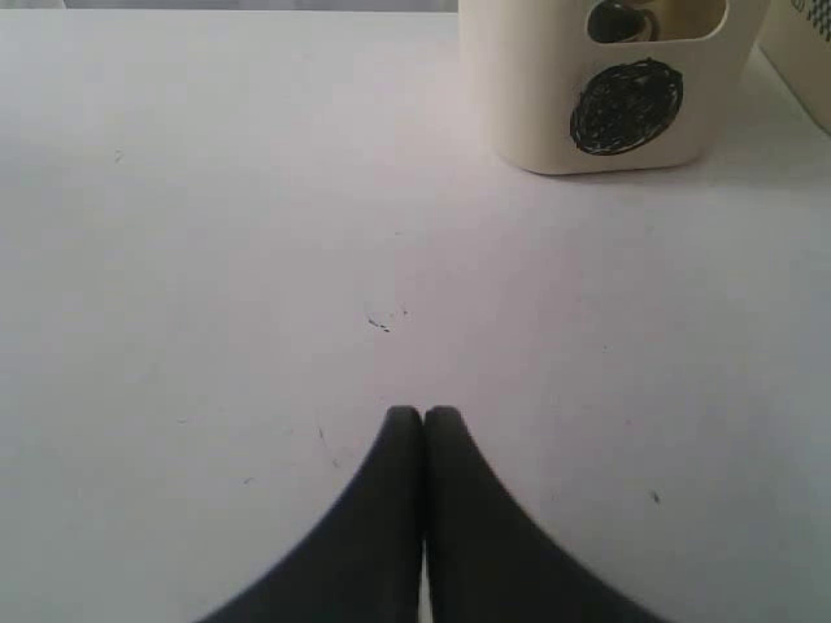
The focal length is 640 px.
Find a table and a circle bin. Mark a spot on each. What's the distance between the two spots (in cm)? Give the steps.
Table: at (195, 261), depth ≈ 37.3 cm
Circle bin: at (610, 92), depth ≈ 38.2 cm
Gap in the image plane ≈ 26.4 cm
Depth gap = 38.2 - 37.3 = 0.9 cm
Distance = √(gap in the image plane² + depth gap²) = √(26.4² + 0.9²) = 26.4 cm
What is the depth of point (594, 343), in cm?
32.4
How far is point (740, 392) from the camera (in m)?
0.301
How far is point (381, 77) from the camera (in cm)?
55.1
